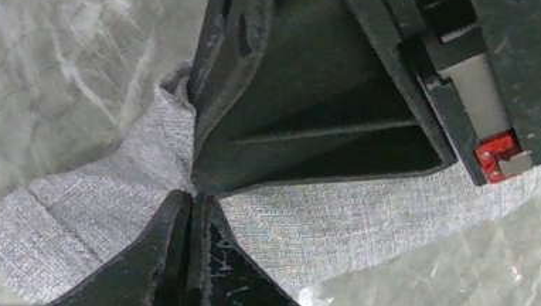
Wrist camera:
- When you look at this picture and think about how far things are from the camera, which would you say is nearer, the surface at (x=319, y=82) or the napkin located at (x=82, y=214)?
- The surface at (x=319, y=82) sits closer.
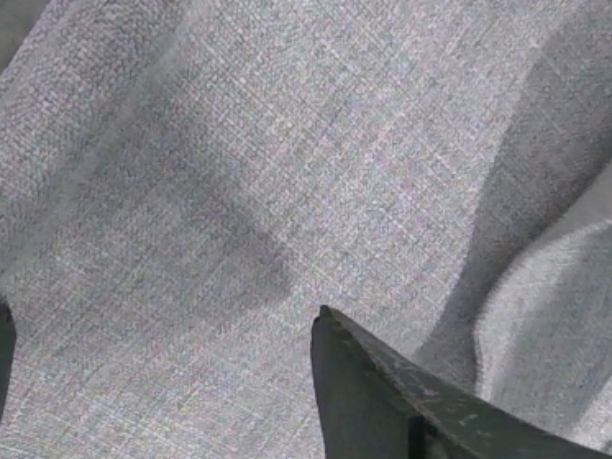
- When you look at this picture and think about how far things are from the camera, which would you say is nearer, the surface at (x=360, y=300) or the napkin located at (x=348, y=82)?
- The napkin located at (x=348, y=82) sits closer.
